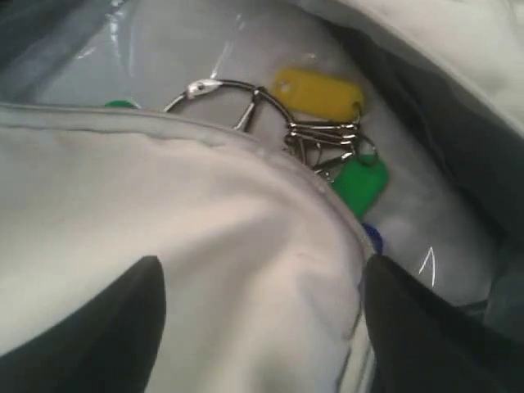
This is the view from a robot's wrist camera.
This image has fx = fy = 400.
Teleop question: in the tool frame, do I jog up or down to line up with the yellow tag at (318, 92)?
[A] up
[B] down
A
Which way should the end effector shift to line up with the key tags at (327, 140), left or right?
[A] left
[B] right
B
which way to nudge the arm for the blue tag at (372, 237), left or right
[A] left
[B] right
B
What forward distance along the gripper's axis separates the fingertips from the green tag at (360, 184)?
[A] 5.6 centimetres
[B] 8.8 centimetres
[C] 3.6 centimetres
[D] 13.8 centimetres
B
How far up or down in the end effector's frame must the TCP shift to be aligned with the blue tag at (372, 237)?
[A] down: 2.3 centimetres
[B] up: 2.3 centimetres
A
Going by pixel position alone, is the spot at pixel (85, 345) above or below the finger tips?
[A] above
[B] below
B
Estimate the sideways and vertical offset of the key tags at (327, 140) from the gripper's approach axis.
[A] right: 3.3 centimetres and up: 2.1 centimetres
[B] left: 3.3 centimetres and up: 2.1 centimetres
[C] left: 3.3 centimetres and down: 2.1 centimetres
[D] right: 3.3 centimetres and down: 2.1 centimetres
A
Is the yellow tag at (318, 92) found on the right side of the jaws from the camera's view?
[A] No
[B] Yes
B
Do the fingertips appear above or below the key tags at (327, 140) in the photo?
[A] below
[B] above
A
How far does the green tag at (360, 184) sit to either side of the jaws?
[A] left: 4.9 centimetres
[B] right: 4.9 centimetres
B
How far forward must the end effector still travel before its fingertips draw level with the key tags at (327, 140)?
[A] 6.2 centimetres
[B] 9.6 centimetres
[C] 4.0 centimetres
B
